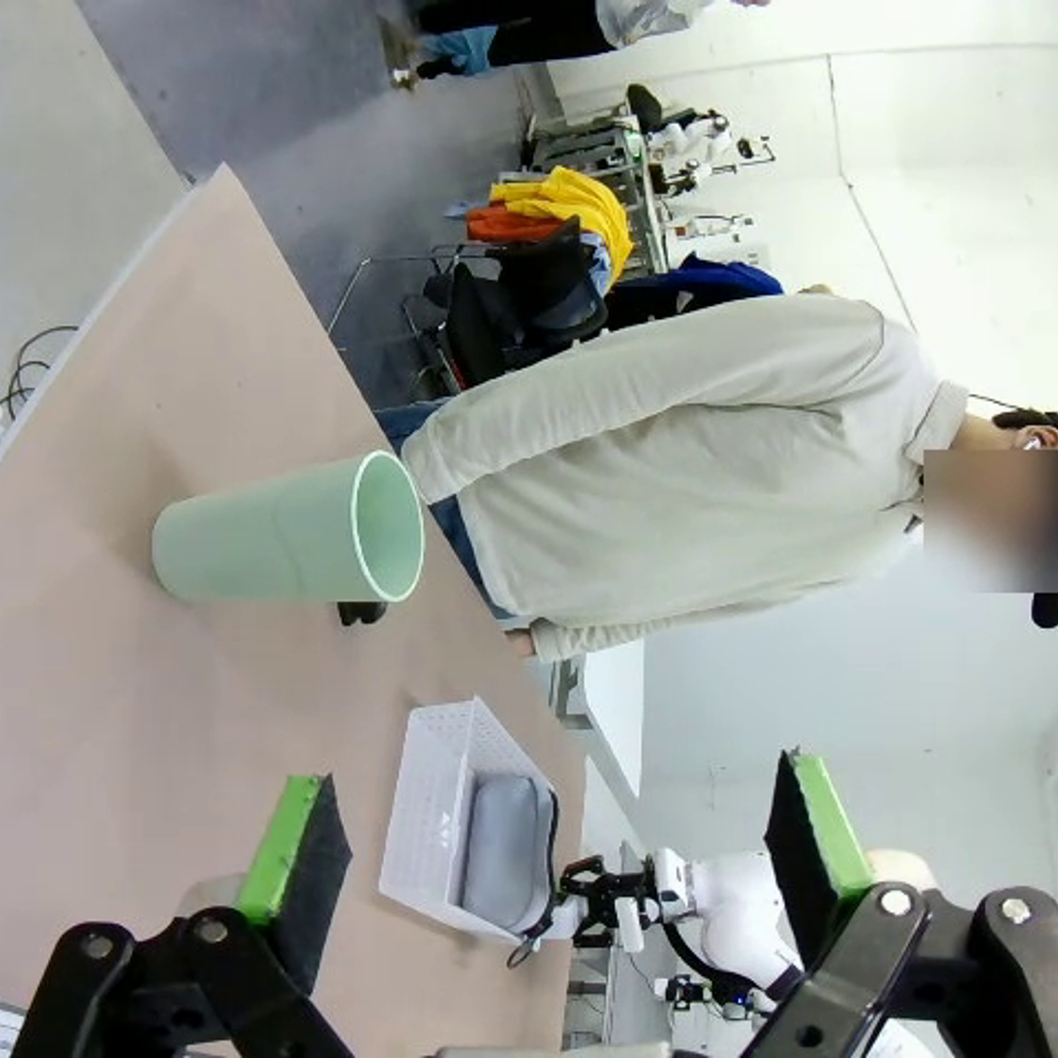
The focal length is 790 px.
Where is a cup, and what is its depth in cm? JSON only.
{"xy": [285, 530], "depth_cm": 43.1}
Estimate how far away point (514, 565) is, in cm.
106.4
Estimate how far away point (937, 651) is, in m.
2.70
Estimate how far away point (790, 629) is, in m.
2.85
